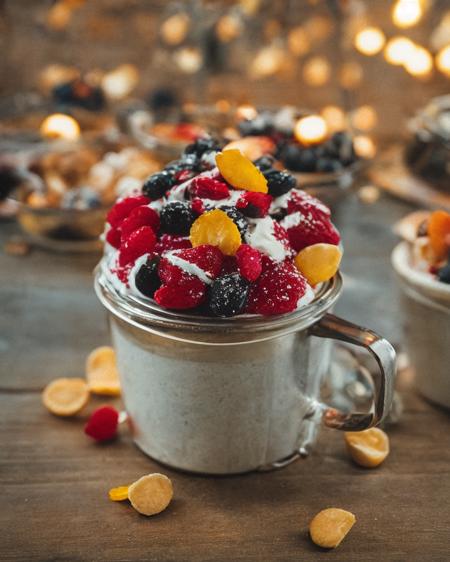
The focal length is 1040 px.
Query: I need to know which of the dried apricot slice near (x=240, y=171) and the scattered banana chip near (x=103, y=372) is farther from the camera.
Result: The scattered banana chip
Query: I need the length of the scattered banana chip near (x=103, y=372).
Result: 2.2cm
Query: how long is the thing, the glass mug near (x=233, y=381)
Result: 10.5cm
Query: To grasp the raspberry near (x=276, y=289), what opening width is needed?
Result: 2.3cm
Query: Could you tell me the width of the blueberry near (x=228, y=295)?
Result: 1.7cm
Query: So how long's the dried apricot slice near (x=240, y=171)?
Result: 2.4cm
